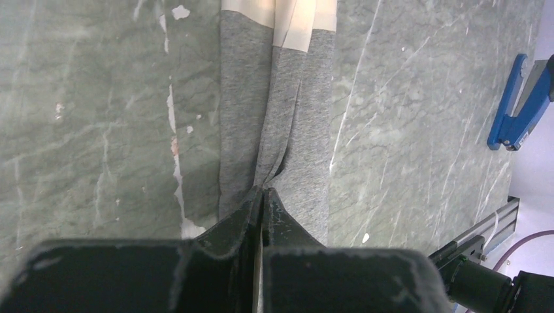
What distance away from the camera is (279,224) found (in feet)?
0.302

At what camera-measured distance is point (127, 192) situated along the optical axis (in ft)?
0.475

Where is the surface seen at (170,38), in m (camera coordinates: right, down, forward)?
(-0.054, -0.061, 0.143)

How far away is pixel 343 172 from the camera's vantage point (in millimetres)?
240

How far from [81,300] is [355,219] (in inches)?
9.91

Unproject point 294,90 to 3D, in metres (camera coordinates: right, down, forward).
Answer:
(0.012, -0.043, 0.180)

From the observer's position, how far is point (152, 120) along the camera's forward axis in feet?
0.478

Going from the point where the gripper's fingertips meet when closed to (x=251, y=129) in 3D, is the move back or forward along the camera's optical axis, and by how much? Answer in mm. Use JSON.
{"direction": "forward", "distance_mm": 28}

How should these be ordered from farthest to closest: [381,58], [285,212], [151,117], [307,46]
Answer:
1. [381,58]
2. [307,46]
3. [151,117]
4. [285,212]

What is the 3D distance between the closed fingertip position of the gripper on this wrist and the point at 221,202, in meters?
0.040

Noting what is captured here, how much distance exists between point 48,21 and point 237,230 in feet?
0.387

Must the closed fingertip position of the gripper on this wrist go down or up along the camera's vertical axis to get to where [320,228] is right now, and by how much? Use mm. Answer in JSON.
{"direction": "down", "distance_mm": 37}

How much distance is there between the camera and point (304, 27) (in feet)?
0.568

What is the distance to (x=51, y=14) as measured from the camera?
116 mm

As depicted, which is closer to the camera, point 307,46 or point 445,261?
point 307,46

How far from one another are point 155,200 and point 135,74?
0.067 m

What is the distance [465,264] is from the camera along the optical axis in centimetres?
39.2

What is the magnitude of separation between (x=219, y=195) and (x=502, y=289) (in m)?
0.389

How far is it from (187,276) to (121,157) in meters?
0.125

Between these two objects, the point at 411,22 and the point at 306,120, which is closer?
the point at 306,120

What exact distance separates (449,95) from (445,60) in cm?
4.2

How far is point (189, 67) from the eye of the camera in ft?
0.497

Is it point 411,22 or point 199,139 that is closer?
point 199,139

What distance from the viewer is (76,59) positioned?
0.123m

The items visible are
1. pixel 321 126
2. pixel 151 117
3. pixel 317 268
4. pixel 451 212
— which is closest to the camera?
pixel 317 268

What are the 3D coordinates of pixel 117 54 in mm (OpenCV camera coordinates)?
(-75, -49, 132)

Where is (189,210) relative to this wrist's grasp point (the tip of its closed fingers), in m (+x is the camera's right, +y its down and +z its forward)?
(-0.045, 0.014, 0.016)
